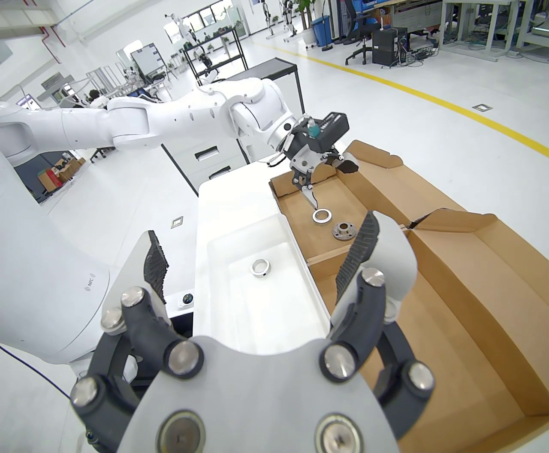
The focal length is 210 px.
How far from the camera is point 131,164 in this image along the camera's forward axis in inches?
136.26

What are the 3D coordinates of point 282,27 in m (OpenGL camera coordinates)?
(0.506, 5.278, -5.486)

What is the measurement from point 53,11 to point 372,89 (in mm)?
7616

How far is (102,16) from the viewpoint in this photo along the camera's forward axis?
15.196 ft

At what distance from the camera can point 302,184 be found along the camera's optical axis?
17.31 inches

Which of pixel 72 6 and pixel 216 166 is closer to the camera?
pixel 216 166

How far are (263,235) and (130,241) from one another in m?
1.95

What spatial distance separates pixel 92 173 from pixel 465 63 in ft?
19.71

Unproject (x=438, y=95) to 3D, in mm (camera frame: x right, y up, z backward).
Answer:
(1815, 1267, -1989)

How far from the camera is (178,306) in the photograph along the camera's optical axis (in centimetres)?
87.3

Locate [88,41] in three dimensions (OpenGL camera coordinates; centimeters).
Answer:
(-445.6, 450.2, -485.9)

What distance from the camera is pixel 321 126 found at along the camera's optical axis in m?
0.33

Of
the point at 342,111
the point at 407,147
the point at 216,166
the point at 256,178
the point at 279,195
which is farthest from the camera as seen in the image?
the point at 342,111

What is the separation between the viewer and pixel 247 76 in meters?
1.02

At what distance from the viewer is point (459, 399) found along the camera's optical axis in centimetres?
25.6

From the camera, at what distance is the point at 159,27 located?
494.3cm

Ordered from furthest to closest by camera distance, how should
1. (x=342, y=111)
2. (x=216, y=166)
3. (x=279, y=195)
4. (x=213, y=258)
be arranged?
1. (x=342, y=111)
2. (x=216, y=166)
3. (x=279, y=195)
4. (x=213, y=258)

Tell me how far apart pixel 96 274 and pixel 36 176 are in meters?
4.50

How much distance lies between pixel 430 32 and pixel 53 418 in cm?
615.0

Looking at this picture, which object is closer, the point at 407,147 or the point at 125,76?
the point at 407,147

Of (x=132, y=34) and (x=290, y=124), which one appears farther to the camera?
(x=132, y=34)

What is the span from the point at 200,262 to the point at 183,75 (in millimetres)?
6210

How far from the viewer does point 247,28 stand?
17.773 ft
